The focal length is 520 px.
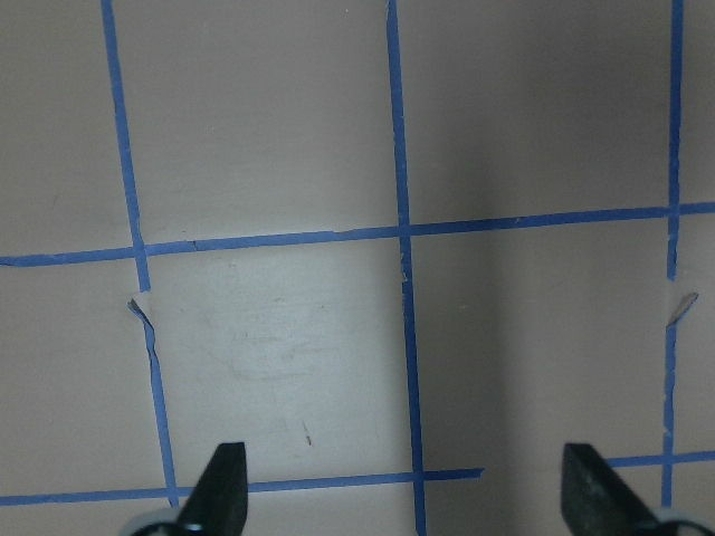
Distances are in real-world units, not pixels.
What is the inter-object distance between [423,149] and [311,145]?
0.099 metres

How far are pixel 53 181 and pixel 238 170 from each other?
0.167 meters

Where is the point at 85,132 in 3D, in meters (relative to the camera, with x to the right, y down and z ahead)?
(-0.244, -0.119, 0.454)

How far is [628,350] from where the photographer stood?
48.3 centimetres

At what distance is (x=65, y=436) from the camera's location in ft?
1.635

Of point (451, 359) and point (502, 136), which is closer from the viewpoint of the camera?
point (502, 136)

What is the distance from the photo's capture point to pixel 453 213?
18.28 inches

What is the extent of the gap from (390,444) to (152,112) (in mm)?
375

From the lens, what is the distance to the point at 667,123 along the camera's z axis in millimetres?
451

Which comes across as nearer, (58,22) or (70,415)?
(58,22)

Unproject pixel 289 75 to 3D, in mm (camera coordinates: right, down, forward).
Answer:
(-62, -165, 445)

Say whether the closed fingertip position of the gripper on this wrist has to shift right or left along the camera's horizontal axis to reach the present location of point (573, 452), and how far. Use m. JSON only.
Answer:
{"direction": "right", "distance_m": 0.045}

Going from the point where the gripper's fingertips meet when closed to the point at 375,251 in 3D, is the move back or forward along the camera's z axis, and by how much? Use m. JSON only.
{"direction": "forward", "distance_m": 0.309}

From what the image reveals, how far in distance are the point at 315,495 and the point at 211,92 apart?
1.279 ft

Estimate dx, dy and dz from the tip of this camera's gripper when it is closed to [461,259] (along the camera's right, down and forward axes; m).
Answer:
(0.079, -0.065, 0.310)

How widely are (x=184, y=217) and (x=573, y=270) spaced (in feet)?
1.168

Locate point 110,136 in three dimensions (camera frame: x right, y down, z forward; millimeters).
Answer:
(-222, -115, 454)

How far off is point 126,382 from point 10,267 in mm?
149

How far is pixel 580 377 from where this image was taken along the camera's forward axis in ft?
1.600

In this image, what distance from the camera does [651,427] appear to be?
49.5cm

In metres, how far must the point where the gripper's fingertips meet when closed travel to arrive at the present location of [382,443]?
0.356

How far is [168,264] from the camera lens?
0.472 m

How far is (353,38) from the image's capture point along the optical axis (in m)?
0.440

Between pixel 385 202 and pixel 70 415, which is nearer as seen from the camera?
pixel 385 202

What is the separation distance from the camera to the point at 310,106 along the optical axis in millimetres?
449
